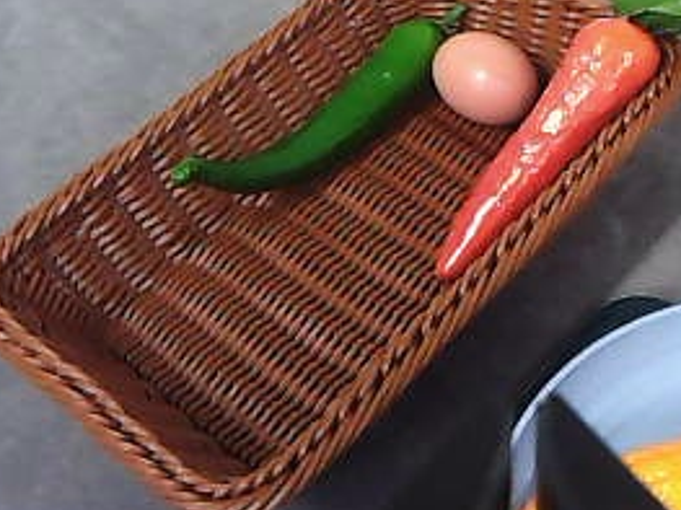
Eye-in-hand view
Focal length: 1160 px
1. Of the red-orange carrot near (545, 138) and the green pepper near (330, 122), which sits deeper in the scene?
The green pepper is further away.
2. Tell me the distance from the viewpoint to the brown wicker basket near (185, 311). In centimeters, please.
Looks like 54.8 cm.
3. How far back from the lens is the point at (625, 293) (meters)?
0.503 m.
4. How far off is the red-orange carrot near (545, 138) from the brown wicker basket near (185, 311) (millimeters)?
It comes to 182 mm.
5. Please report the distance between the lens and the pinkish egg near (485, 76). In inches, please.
Close to 21.2 in.
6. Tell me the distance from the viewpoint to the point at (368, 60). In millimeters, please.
Roughly 593 mm.
